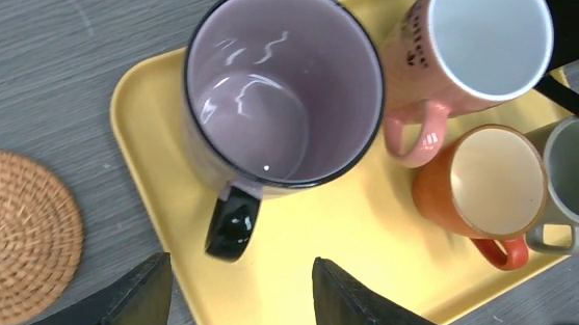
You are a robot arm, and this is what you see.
[request] If the pink cup had been mistakenly moved to exactly where the translucent purple mug is, which way would it need to go back in the image, left or right?
[reply] right
[request] Wedging a spacer between the translucent purple mug and the pink cup, should it be placed just left or right of the translucent purple mug in the image?
[reply] right
[request] If someone viewed this photo upside down, would the translucent purple mug look higher than the pink cup to them?
[reply] yes
